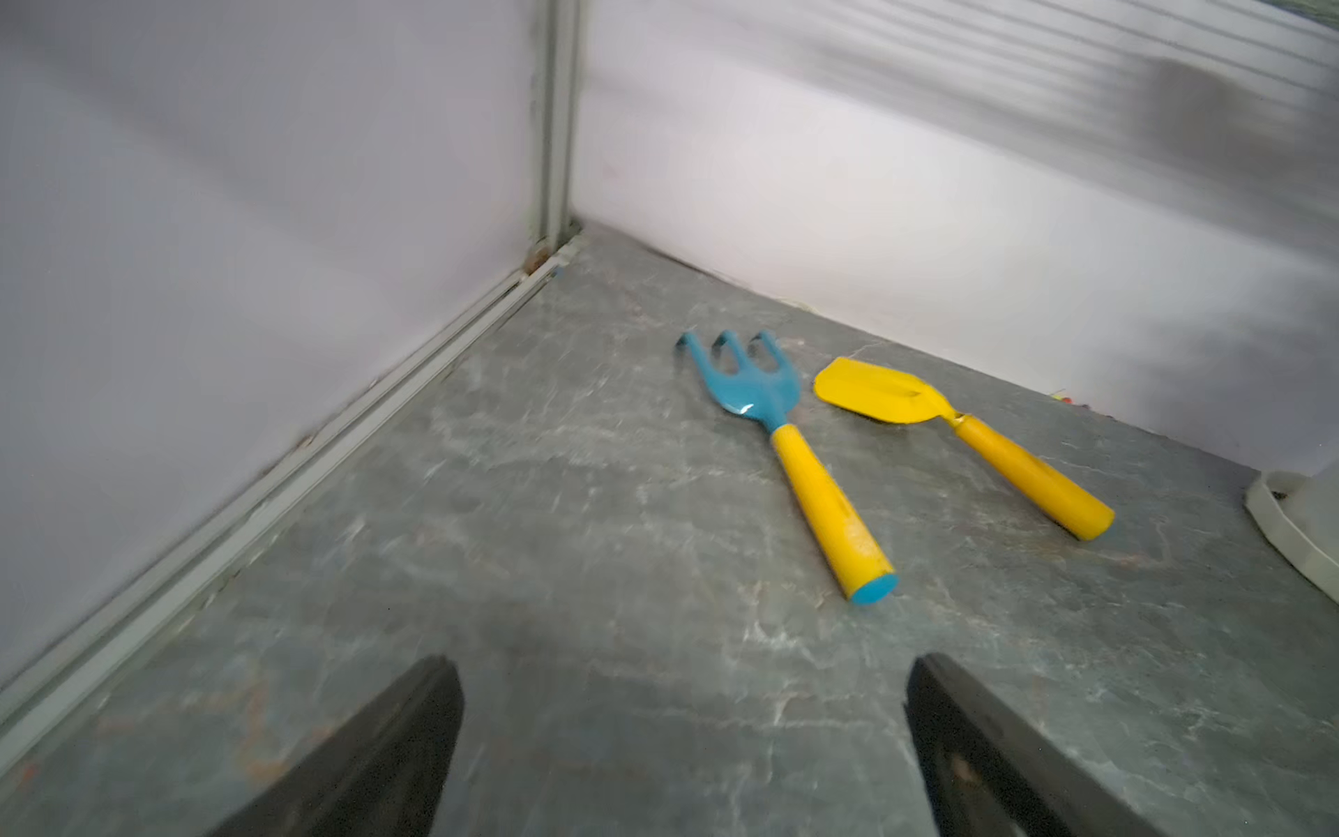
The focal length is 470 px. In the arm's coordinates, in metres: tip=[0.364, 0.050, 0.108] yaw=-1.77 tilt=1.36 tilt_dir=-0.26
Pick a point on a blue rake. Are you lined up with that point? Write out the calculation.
Blue rake: at (789, 450)
Where the gripper would land, going straight down: (606, 814)
Offset right in the picture ≈ 0.090 m
Offset up in the picture ≈ 0.162 m
Picture right, in the arm's axes = (cos(yaw), sin(yaw)) = (cos(-1.77), sin(-1.77)) = (-0.198, -0.980)
Picture up, in the arm's axes = (-sin(yaw), cos(yaw)) = (0.980, -0.198)
Move = offset right * picture right + offset up * picture up = 0.090 * (-0.198, -0.980) + 0.162 * (0.980, -0.198) = (0.141, -0.120) m
Target = tip + move = (0.364, 0.050) + (0.141, -0.120) = (0.505, -0.070) m
Distance to move = sqrt(0.141^2 + (-0.120)^2) = 0.185 m
Lined up (within 0.02 m)? 0.185 >= 0.02, so no
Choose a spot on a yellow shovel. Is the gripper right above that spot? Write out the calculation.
Yellow shovel: at (1033, 478)
Where the gripper would land, going straight down: (606, 814)
Offset right in the picture ≈ 0.258 m
Offset up in the picture ≈ 0.169 m
Picture right, in the arm's axes = (cos(yaw), sin(yaw)) = (cos(-1.77), sin(-1.77)) = (-0.198, -0.980)
Picture up, in the arm's axes = (-sin(yaw), cos(yaw)) = (0.980, -0.198)
Move = offset right * picture right + offset up * picture up = 0.258 * (-0.198, -0.980) + 0.169 * (0.980, -0.198) = (0.115, -0.286) m
Target = tip + move = (0.364, 0.050) + (0.115, -0.286) = (0.479, -0.236) m
Distance to move = sqrt(0.115^2 + (-0.286)^2) = 0.308 m
Lined up (within 0.02 m)? 0.308 >= 0.02, so no
